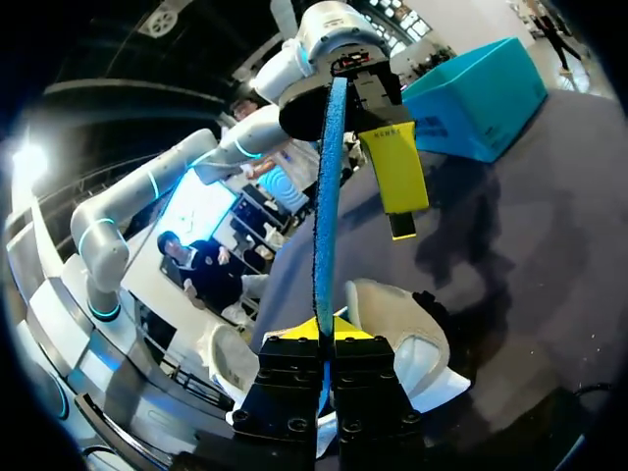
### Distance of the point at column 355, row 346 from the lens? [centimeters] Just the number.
7.8

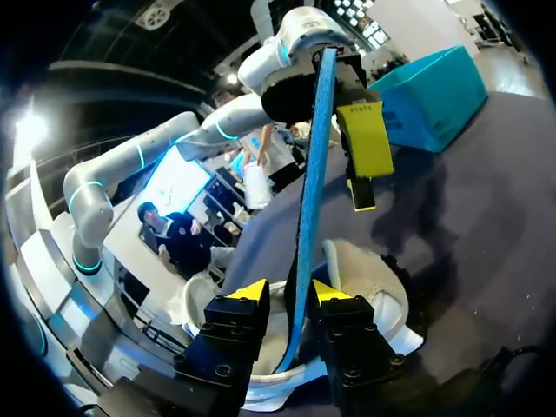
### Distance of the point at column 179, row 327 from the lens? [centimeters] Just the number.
207.8

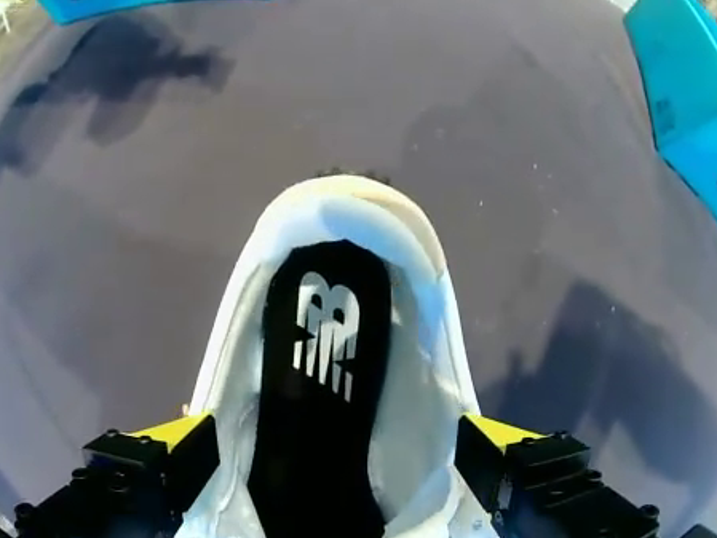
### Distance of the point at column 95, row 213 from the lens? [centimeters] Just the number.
19.8

